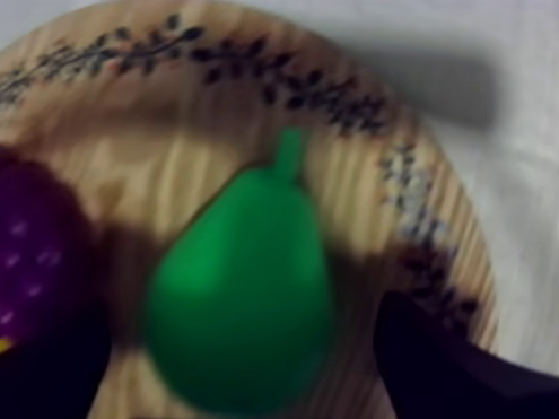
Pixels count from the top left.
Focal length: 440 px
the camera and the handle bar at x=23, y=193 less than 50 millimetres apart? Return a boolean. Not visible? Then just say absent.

absent

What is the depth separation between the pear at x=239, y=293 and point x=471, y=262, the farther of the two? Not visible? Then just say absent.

~29 millimetres.

